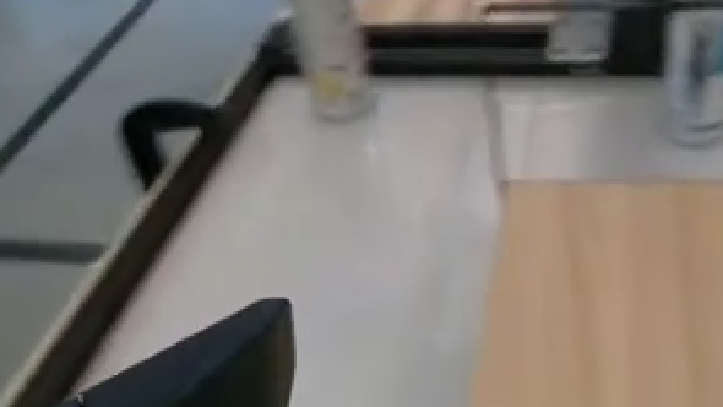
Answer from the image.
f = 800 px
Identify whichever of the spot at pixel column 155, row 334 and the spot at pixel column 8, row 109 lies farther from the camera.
Looks like the spot at pixel column 8, row 109.
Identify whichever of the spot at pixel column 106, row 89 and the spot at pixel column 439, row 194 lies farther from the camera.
Looks like the spot at pixel column 106, row 89.
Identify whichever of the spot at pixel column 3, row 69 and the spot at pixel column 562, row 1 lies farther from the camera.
Looks like the spot at pixel column 3, row 69.
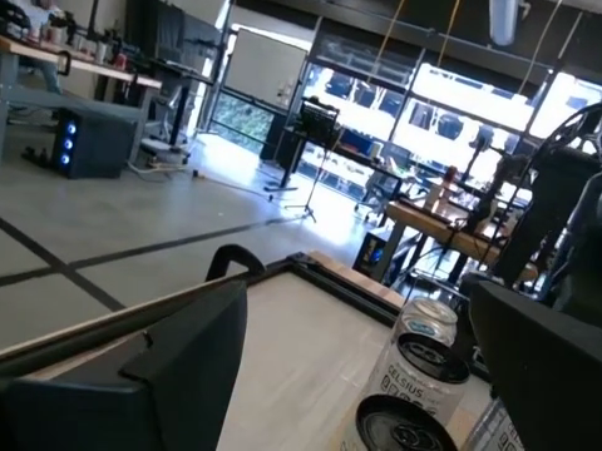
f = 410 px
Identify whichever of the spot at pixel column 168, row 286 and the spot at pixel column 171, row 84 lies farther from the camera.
Looks like the spot at pixel column 171, row 84.
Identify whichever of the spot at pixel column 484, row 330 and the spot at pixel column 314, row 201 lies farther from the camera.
Looks like the spot at pixel column 314, row 201.
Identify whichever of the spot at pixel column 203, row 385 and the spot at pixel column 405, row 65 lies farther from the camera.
Looks like the spot at pixel column 405, row 65.
